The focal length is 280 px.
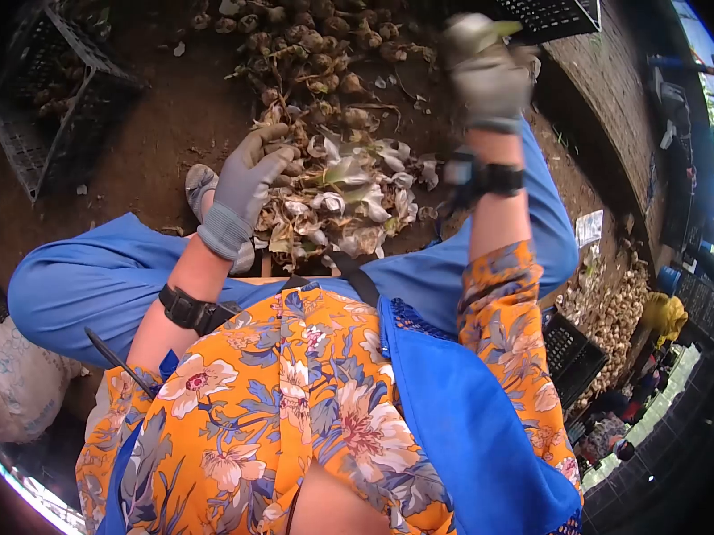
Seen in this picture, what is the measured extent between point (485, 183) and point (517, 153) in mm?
62

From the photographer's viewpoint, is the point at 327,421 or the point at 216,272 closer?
the point at 327,421

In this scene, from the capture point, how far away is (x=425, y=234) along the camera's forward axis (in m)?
0.680

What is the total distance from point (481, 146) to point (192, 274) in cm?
34.9

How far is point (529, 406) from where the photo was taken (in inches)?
6.63

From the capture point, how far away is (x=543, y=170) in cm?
39.6

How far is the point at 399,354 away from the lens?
191 millimetres

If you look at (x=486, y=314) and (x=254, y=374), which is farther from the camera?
(x=486, y=314)

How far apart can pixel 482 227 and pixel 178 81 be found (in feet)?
2.151

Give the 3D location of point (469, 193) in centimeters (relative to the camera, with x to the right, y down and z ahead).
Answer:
(12.7, -8.3, 28.2)

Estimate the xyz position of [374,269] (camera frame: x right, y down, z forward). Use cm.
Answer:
(2.7, 0.3, 42.3)

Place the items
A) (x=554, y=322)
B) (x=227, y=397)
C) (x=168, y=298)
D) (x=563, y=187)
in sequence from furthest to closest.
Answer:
(x=554, y=322), (x=563, y=187), (x=168, y=298), (x=227, y=397)

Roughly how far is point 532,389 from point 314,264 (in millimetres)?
516

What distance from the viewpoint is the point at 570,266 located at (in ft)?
1.182

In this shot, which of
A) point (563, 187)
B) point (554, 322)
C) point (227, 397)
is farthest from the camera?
point (554, 322)

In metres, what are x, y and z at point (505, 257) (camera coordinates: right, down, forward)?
(0.166, -0.010, 0.276)

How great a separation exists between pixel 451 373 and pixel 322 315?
110 millimetres

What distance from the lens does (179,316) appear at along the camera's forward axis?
0.809 ft

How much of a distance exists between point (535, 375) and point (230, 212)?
0.322m

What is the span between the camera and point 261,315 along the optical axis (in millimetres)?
256

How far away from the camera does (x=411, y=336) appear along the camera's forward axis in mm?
207

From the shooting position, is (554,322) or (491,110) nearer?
(491,110)

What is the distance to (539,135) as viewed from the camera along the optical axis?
0.633m
